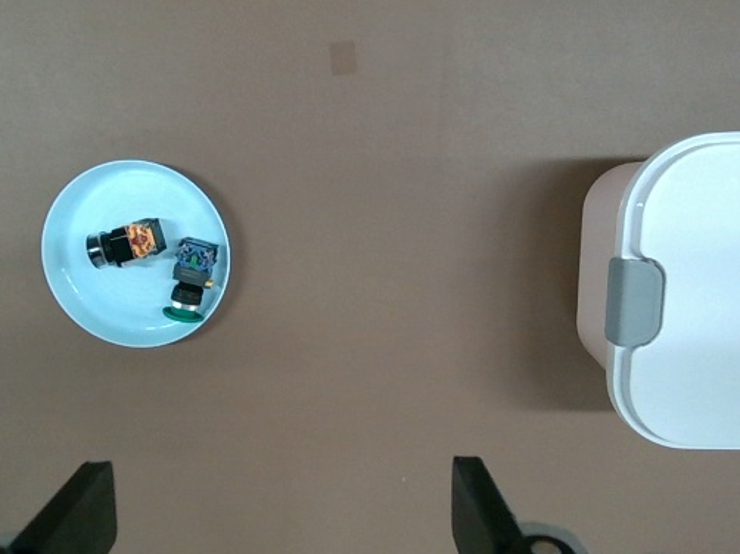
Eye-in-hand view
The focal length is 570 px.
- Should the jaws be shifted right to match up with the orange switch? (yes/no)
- No.
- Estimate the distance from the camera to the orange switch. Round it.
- Approximately 54 cm.
